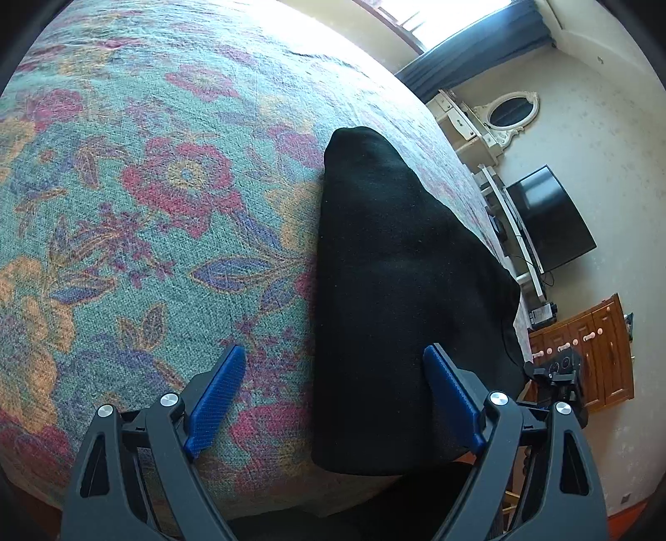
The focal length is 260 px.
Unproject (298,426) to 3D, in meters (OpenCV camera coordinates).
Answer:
(-0.017, 0.074, 0.112)

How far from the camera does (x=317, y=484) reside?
0.357 ft

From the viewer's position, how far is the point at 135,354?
0.250 feet

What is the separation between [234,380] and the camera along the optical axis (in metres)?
0.097

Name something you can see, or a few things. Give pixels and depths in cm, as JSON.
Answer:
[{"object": "black pants", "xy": [399, 291], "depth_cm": 13.3}, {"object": "bed", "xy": [145, 187], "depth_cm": 10.1}]

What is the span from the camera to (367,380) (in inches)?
4.20

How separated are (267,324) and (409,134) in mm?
595

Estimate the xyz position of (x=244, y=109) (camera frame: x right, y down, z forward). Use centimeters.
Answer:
(-7.7, -14.6, 17.5)

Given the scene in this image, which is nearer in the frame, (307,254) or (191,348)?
(191,348)

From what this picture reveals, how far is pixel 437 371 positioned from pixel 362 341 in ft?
0.124

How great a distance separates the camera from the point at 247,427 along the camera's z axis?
0.315 ft

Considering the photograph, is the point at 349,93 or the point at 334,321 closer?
the point at 334,321

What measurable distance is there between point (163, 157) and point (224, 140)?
0.051m

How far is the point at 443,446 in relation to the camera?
9.9 centimetres

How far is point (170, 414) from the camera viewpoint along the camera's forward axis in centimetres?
5.9

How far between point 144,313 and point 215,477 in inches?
3.03

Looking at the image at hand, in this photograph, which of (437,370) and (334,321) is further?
(334,321)

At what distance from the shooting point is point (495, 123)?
1.995 metres
